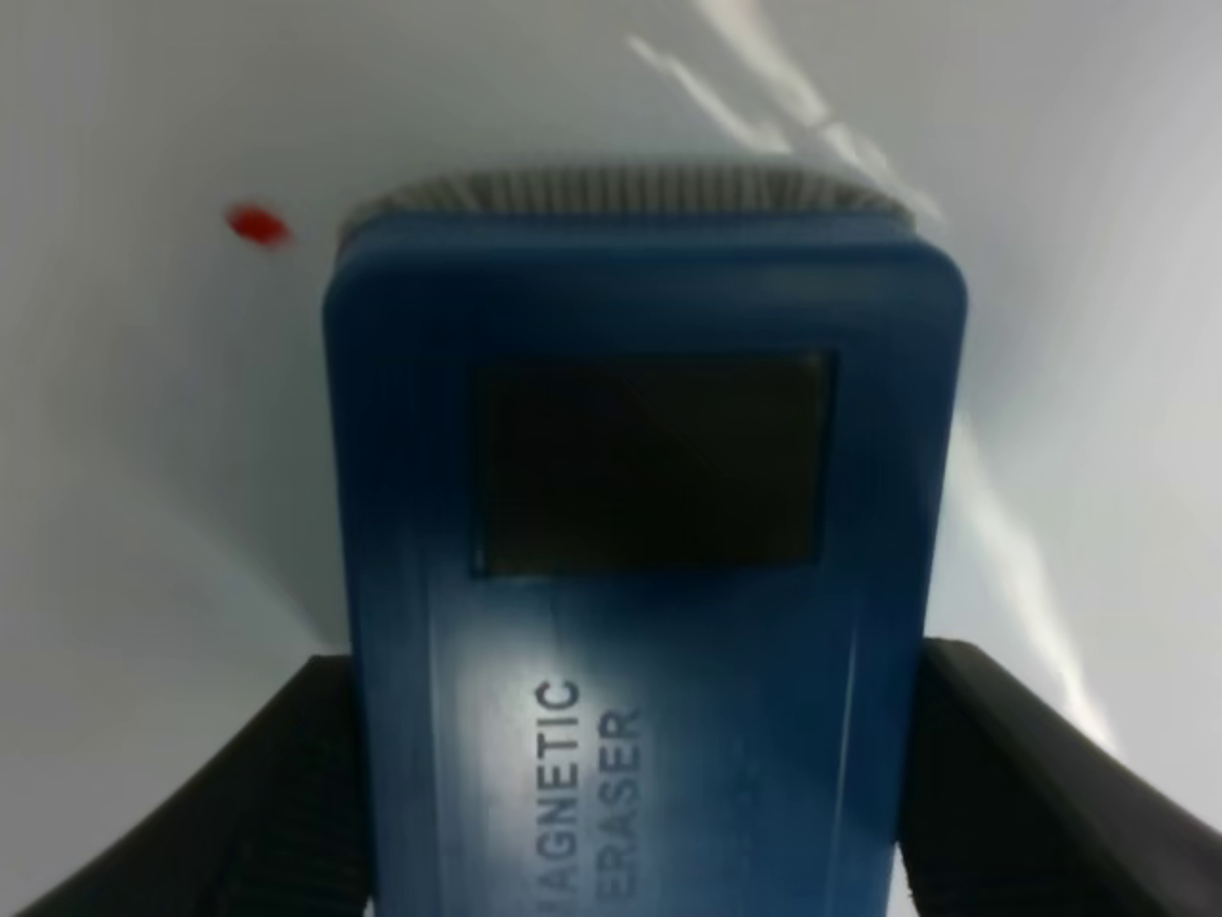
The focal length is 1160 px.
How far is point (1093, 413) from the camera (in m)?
0.124
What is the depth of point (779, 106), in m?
0.109
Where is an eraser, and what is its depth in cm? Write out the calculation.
Position in the image: (642, 554)
Edges: (346, 562), (928, 562)
Span in pixels = 928 - 346 = 582 px
Actual span ~ 5.2 cm
Distance = focal length * actual span / span in pixels = 1160 * 5.2 / 582 = 10.4 cm
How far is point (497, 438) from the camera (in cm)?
9.8
